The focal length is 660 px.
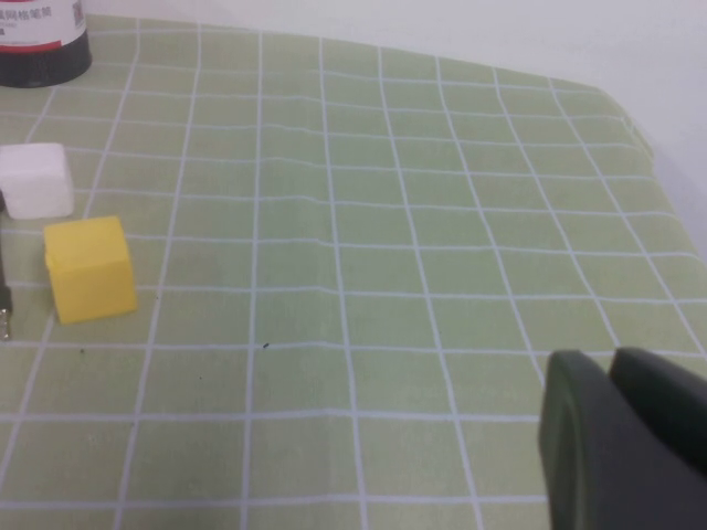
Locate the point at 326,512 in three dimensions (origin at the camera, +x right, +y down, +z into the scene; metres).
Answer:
(-0.007, 0.098, 0.273)

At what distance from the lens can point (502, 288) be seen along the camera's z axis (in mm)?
390

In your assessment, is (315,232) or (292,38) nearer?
(315,232)

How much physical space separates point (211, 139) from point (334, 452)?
10.14 inches

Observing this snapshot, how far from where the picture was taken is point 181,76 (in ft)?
1.72

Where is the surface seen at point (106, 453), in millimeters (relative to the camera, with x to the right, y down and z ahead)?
(-99, 75, 279)

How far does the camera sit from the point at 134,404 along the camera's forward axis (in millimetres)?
298

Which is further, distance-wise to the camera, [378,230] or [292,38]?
[292,38]

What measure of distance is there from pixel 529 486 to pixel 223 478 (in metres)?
0.13

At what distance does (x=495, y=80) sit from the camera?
1.939 ft

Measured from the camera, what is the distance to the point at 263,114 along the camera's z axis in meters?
0.50

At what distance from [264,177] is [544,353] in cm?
20.9

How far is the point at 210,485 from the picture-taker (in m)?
0.28

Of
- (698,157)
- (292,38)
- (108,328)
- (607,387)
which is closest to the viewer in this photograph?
(607,387)

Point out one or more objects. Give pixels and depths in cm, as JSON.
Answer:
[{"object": "yellow cube", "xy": [90, 268], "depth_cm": 31.2}]

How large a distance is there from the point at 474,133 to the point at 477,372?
0.798 feet

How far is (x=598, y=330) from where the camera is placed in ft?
1.23

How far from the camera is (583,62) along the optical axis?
597 mm
